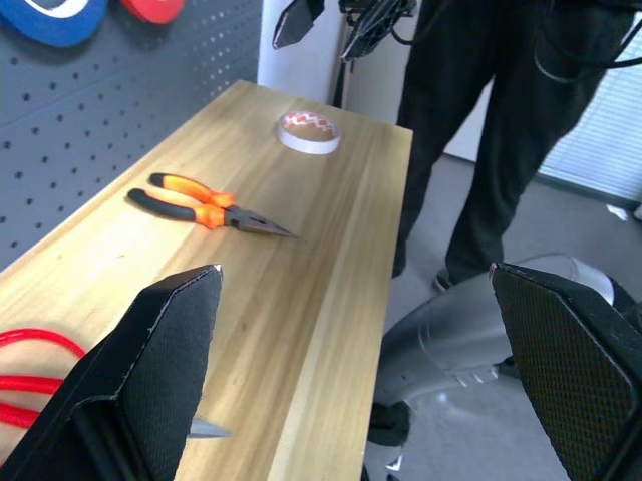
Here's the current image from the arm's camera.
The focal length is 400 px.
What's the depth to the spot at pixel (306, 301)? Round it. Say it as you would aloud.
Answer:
Thirty-three centimetres
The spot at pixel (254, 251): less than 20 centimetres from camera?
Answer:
Nope
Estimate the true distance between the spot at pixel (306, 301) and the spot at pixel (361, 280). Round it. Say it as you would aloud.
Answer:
Six centimetres
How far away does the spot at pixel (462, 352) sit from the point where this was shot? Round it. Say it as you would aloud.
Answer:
Forty-one centimetres
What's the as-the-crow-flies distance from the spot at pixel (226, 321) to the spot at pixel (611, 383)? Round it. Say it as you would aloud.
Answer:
Twenty-seven centimetres
